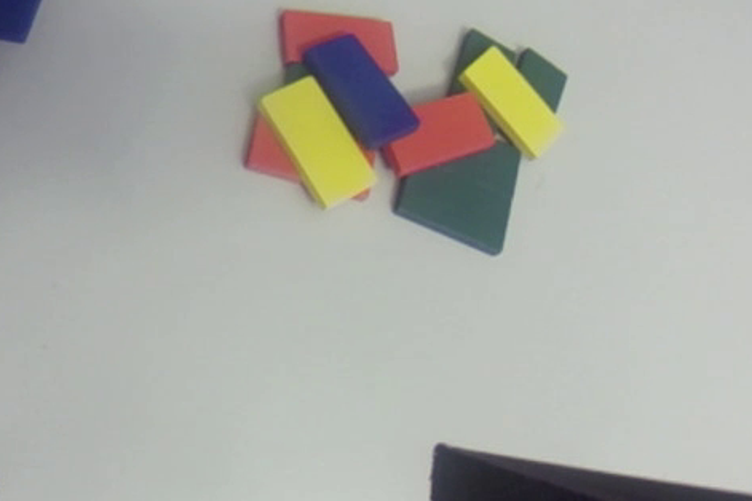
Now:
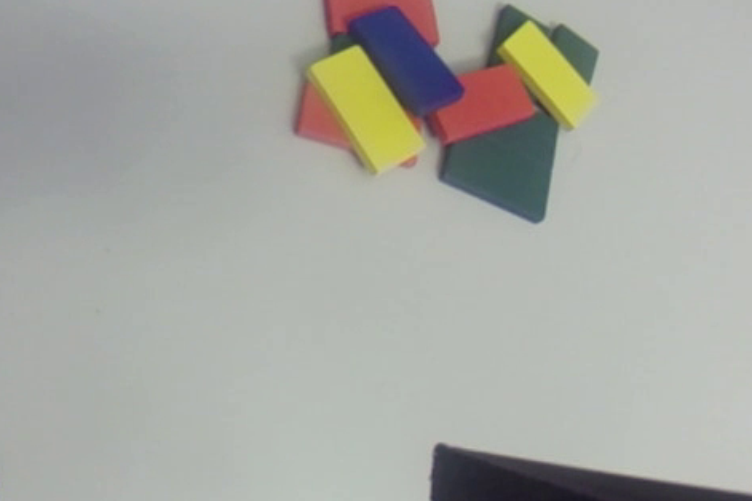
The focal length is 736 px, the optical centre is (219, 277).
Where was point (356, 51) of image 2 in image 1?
[309, 82]
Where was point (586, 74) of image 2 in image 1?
[552, 100]
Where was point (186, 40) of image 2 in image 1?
[137, 72]
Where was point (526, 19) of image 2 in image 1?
[490, 44]
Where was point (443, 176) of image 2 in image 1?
[396, 208]
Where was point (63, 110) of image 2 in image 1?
[13, 145]
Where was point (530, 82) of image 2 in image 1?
[492, 110]
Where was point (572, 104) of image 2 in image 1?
[535, 133]
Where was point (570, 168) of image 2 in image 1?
[533, 195]
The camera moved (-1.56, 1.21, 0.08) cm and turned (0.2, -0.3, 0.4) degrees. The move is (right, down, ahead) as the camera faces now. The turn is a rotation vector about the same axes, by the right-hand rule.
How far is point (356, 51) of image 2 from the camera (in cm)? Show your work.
Same point in image 1: (309, 82)
Lens distortion: too large to triangulate
Depth by eye ≈ 23.6 cm
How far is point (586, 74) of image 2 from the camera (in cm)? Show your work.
Same point in image 1: (552, 100)
Lens distortion: too large to triangulate
Depth by eye ≈ 26.0 cm
